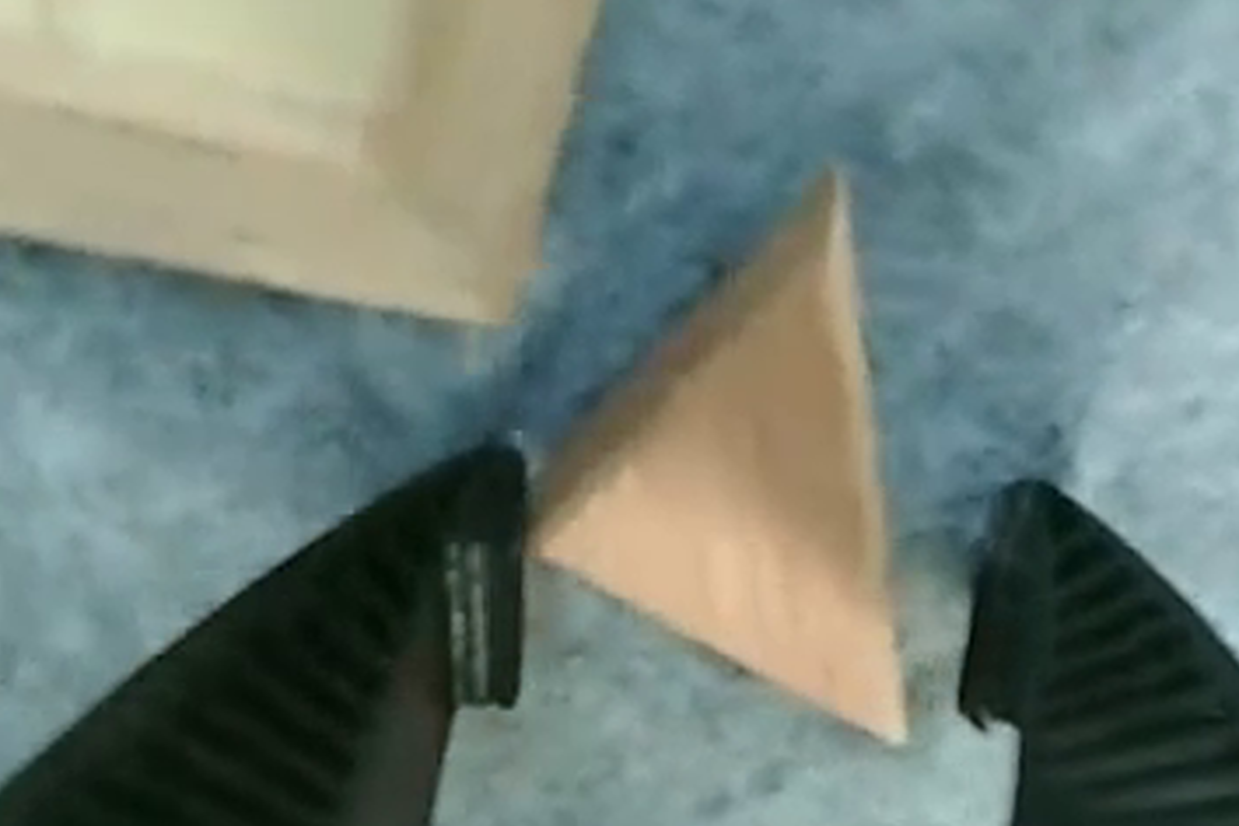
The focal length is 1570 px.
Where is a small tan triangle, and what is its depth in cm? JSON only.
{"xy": [736, 470], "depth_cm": 10.4}
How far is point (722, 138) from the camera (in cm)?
9.8
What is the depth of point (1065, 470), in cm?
11.3
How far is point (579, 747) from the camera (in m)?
0.129
